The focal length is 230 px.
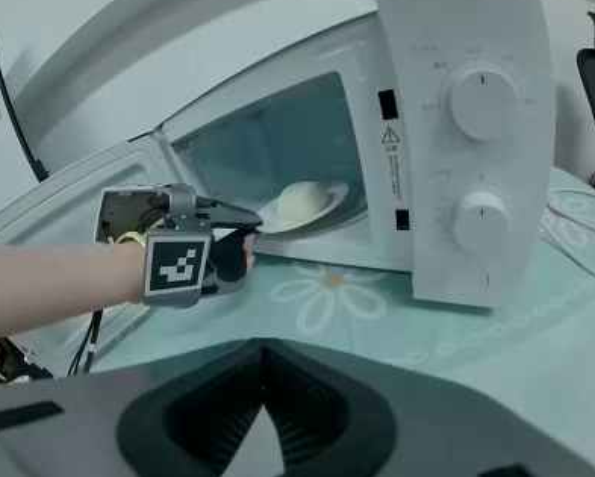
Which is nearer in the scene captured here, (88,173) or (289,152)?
(88,173)

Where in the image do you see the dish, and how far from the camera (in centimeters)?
(277, 224), 31.5 centimeters

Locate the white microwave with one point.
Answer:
(470, 134)

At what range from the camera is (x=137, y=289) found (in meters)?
0.156

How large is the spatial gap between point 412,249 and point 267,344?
17.9 cm

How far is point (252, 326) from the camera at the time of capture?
0.263 metres

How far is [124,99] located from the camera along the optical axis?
0.594m

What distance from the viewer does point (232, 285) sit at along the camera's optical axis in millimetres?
226

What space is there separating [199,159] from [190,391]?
1.233ft

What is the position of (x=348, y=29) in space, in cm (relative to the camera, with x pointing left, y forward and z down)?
(-4.4, 13.0, -15.1)

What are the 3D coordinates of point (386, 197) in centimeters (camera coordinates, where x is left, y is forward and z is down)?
(-8.3, 20.6, -3.7)

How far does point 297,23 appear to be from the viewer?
531mm

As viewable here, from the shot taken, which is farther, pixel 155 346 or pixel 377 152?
pixel 155 346

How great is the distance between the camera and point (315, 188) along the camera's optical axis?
12.72 inches

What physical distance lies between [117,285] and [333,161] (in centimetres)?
44.3

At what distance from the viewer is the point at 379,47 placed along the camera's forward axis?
5.12 inches

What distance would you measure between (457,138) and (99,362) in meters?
0.478

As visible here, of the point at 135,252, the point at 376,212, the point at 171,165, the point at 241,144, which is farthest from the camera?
the point at 241,144

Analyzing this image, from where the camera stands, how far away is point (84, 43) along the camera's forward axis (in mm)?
410
